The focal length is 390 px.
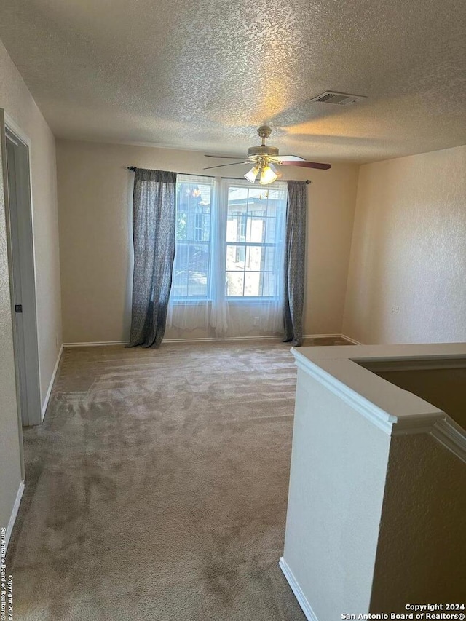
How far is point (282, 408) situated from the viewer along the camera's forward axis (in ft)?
11.8

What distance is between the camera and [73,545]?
1.96 m

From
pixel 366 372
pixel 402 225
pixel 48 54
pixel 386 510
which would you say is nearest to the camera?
pixel 386 510

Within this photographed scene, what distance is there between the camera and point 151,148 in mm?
4934

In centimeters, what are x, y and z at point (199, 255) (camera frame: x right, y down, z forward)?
(-45, -75, 531)

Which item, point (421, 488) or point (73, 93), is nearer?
point (421, 488)

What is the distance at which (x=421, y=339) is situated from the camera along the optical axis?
455 centimetres

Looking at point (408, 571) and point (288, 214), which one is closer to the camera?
point (408, 571)

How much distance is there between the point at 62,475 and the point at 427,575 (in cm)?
211

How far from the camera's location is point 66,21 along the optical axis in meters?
1.81

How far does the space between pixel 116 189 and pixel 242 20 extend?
3.53 m

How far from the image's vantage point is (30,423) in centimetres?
308

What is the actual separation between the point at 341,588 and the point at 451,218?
3.84 meters

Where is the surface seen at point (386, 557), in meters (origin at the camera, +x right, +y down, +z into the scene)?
(0.48, 0.77, 1.23)

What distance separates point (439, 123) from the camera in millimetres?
3227

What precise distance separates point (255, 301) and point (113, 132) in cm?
282

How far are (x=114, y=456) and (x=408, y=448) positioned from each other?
215cm

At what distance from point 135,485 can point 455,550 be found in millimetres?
1766

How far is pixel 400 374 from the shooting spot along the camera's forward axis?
186 cm

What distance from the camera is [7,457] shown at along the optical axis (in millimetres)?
2010

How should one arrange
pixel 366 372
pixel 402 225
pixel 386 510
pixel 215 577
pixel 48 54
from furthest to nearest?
pixel 402 225
pixel 48 54
pixel 215 577
pixel 366 372
pixel 386 510

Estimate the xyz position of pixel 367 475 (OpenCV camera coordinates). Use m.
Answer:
(0.43, 0.53, 1.26)

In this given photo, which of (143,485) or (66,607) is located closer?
(66,607)
